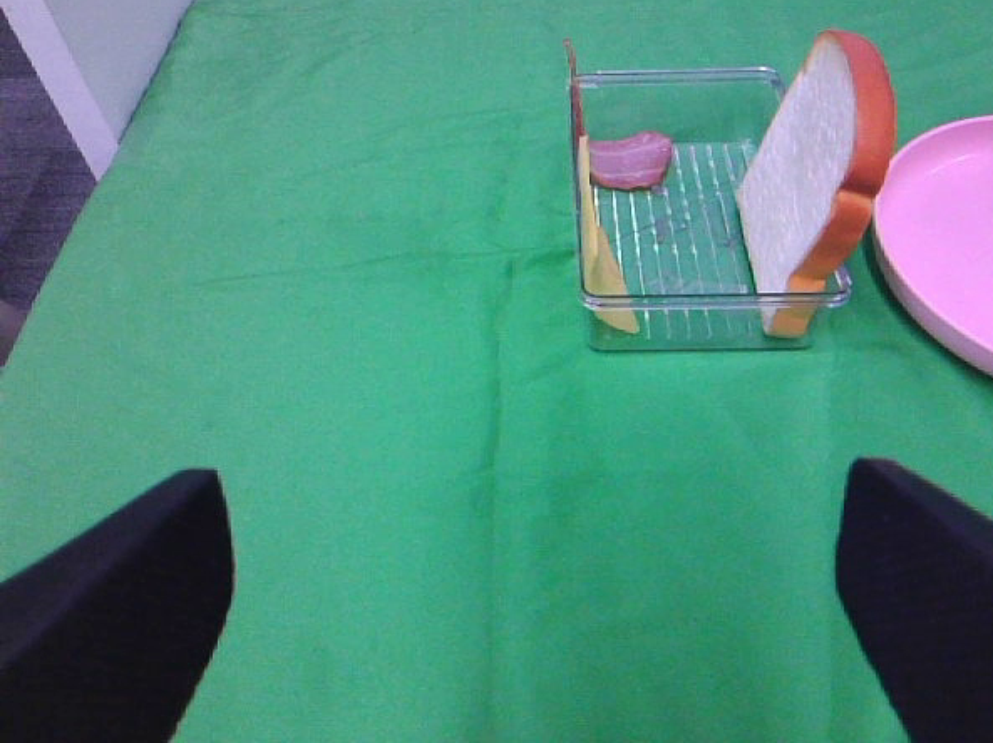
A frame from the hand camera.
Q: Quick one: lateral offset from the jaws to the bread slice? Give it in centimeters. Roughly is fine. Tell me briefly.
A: Best guess: 14 cm right.
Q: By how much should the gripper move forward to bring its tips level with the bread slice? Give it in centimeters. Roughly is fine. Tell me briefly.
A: Approximately 29 cm.
